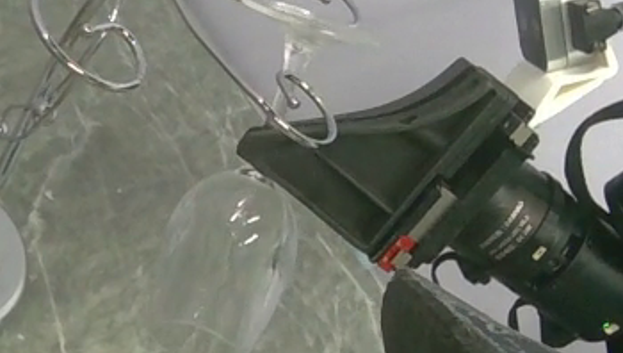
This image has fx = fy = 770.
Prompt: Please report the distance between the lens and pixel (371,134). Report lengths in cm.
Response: 37.0 cm

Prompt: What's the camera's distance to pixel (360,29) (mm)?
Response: 900 mm

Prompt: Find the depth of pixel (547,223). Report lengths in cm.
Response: 37.9 cm

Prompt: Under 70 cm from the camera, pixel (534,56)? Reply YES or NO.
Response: YES

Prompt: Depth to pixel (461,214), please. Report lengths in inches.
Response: 14.3 in

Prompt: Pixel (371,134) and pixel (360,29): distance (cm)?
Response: 55.1 cm

